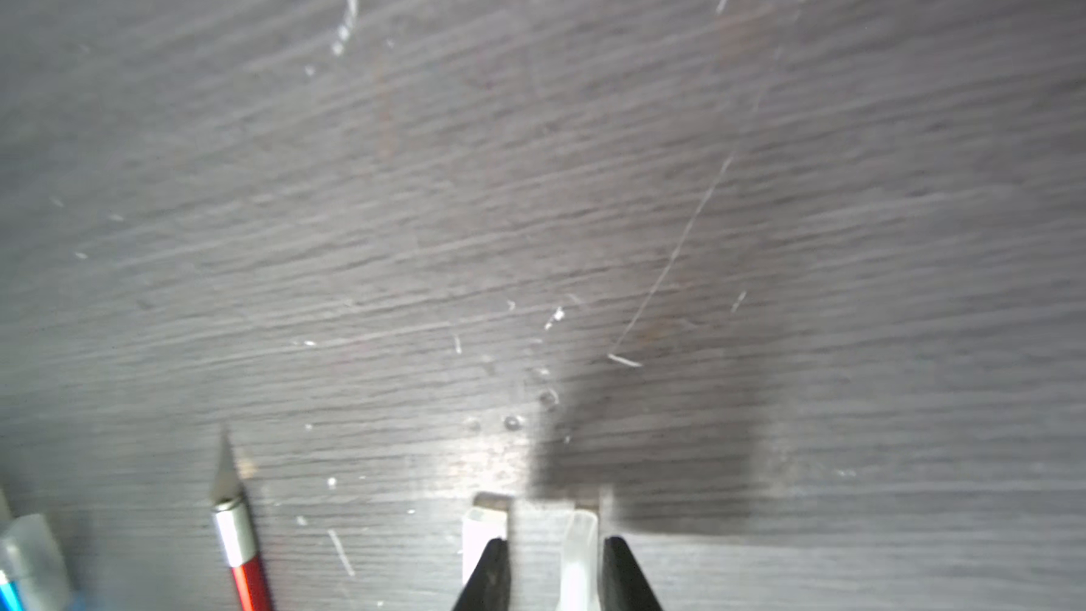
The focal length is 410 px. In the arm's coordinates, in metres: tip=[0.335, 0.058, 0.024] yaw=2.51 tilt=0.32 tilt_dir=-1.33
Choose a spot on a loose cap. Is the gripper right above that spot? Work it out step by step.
Loose cap: at (576, 587)
Going straight down, the gripper lands at: (579, 519)
Gap right in the image ≈ 0.000 m
Gap up in the image ≈ -0.019 m
Image right, in the arm's axes = (cos(yaw), sin(yaw)) = (cos(2.51), sin(2.51)) = (-0.807, 0.590)
Image up, in the arm's axes = (-sin(yaw), cos(yaw)) = (-0.590, -0.807)
Move = gap right × image right + gap up × image up = 0.000 × (-0.807, 0.590) + (-0.019) × (-0.590, -0.807) = (0.011, 0.015) m
Goal = tip + move = (0.335, 0.058) + (0.011, 0.015) = (0.346, 0.073) m
Length of the move = √(0.011² + 0.015²) = 0.019 m
Lined up (within 0.02 m)? 0.019 < 0.02, so yes
